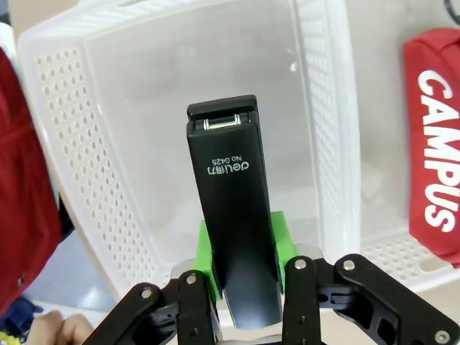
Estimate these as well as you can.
Of the pouch near (x=446, y=170) and the stapler near (x=231, y=204), the one farther from the camera is the pouch.
The span of the stapler near (x=231, y=204) from edge to edge is 2.5cm.
